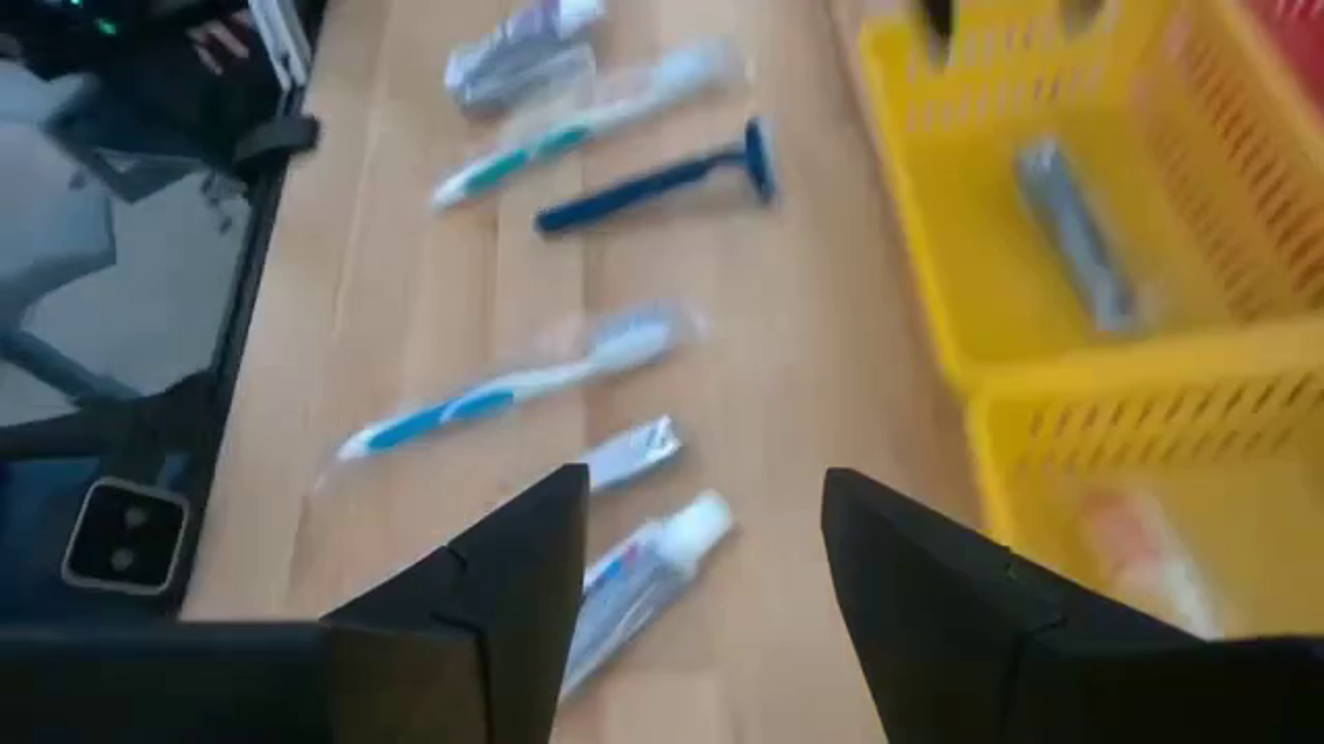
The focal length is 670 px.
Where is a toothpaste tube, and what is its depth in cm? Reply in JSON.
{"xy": [646, 569], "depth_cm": 22.6}
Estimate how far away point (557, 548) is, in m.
0.08
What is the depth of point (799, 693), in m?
0.22
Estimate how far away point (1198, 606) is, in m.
0.17
